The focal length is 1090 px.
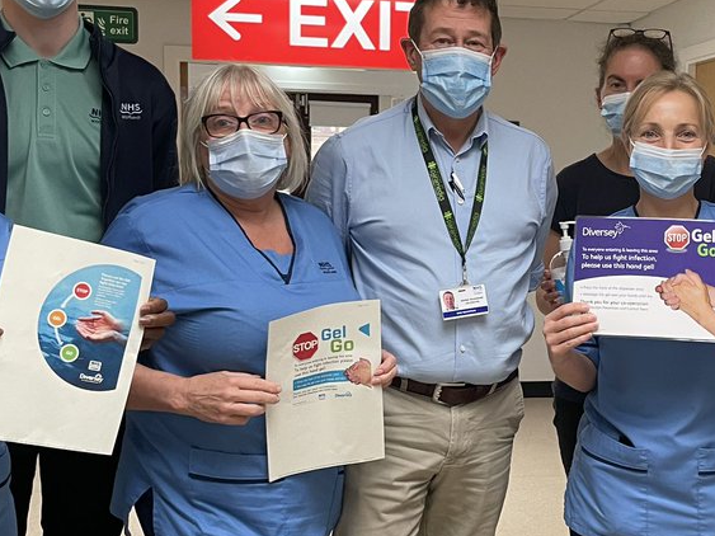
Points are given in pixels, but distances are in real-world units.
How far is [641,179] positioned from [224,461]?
36.9 inches

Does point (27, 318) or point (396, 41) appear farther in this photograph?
point (396, 41)

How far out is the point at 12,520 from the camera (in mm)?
1759

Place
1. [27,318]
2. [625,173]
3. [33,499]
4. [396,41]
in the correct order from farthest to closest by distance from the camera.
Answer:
[33,499] > [396,41] > [625,173] > [27,318]

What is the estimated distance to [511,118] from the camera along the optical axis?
703 cm

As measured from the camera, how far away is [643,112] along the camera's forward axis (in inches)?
80.7

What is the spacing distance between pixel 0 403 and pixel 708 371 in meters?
1.22

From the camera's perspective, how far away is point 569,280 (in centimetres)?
200

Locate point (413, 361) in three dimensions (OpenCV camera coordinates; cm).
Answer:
(11, 17, 203)

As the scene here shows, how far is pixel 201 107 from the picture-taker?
1.90 meters

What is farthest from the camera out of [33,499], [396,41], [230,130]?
[33,499]

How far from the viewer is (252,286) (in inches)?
71.4

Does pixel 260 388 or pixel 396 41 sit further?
pixel 396 41

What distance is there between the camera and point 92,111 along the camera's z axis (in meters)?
2.10

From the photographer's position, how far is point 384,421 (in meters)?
2.02

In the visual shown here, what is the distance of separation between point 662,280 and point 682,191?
230mm

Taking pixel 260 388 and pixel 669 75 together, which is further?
pixel 669 75

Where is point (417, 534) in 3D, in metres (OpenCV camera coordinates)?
(0.12, 0.52, 2.13)

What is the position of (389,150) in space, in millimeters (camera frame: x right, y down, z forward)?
(64, -226, 2116)

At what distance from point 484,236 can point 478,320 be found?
0.16m

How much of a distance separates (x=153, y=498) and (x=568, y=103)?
19.2ft

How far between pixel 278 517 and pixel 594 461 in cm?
65

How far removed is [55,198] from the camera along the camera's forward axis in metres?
2.08
